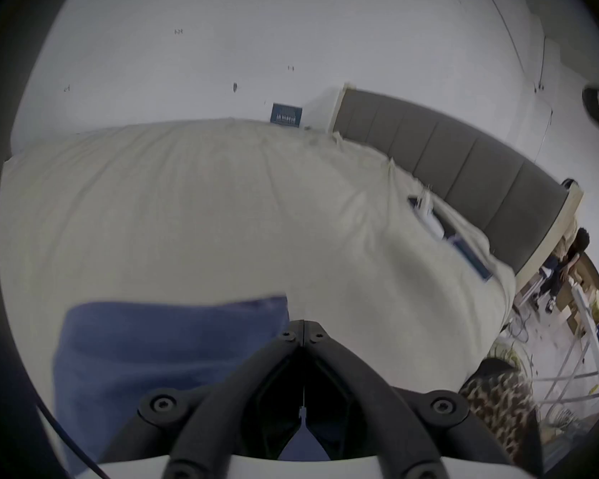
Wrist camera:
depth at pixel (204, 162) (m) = 0.405
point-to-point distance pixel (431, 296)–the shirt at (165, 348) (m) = 0.351
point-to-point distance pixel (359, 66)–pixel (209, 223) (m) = 1.312
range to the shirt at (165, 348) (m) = 0.134
